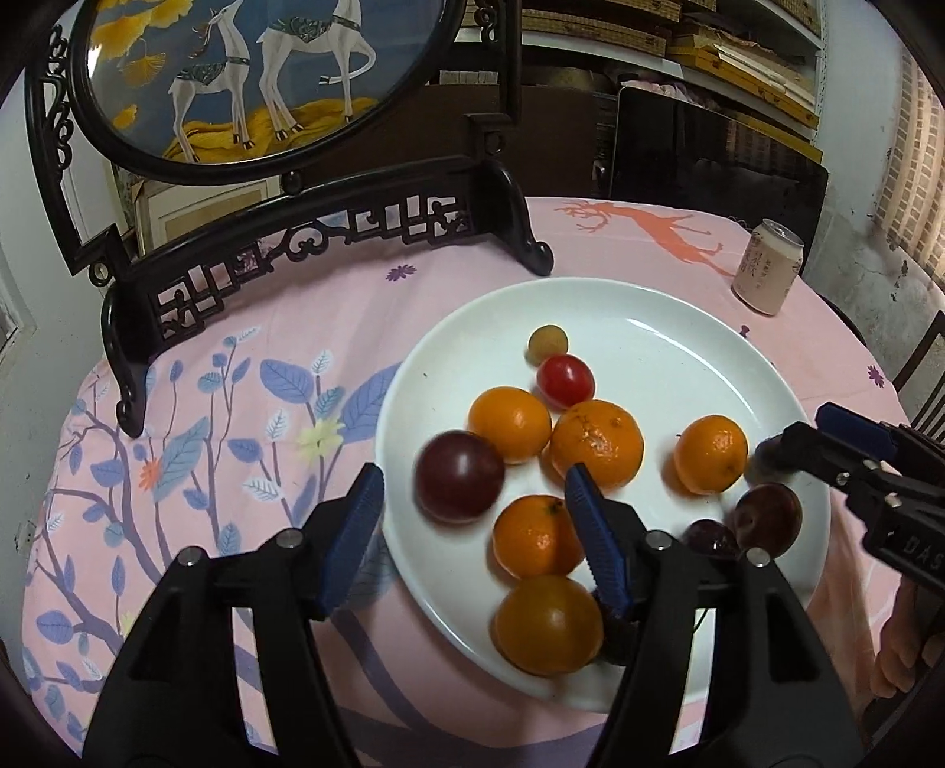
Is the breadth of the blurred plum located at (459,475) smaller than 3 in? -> yes
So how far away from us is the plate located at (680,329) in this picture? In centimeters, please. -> Depth: 23.0 cm.
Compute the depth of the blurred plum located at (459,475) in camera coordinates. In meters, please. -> 0.134 m, roughly.
